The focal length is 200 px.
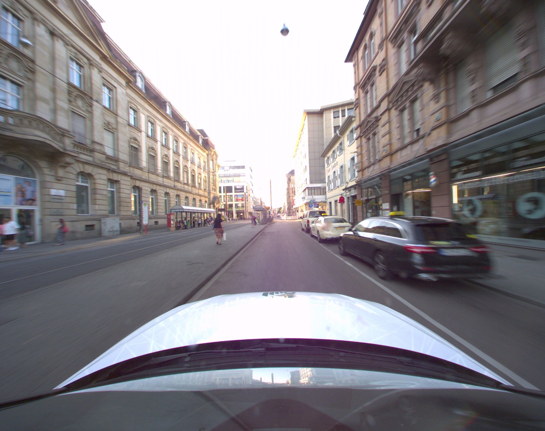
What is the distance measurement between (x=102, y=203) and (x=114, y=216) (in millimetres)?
1948

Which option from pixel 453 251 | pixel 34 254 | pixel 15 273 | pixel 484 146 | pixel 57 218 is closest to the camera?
pixel 453 251

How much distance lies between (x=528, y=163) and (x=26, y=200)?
80.4 feet

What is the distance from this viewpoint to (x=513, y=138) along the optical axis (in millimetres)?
6044

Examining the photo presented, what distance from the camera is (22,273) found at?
5877 mm

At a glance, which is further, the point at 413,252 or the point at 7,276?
the point at 7,276

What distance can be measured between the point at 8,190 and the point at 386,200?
2337 cm

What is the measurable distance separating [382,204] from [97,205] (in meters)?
23.2

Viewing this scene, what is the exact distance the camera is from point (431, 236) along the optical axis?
4.10 m

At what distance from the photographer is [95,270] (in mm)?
5988

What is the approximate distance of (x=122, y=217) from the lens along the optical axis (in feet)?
69.1

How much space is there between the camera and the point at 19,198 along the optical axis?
508 inches

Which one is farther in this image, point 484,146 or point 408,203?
point 408,203

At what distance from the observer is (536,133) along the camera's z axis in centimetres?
549

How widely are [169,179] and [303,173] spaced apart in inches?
1313

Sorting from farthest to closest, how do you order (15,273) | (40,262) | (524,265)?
(40,262) → (15,273) → (524,265)

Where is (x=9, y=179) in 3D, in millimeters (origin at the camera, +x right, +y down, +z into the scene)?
(-16303, -2069, 12448)

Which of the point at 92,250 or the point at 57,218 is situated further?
the point at 57,218

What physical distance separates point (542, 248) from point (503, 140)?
3269mm

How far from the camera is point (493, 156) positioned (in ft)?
26.3

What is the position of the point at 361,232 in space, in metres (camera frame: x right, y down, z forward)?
(2.60, 0.55, 6.26)

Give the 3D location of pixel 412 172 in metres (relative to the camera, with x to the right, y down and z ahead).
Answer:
(7.04, -2.11, 10.53)

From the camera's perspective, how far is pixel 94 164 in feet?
57.8
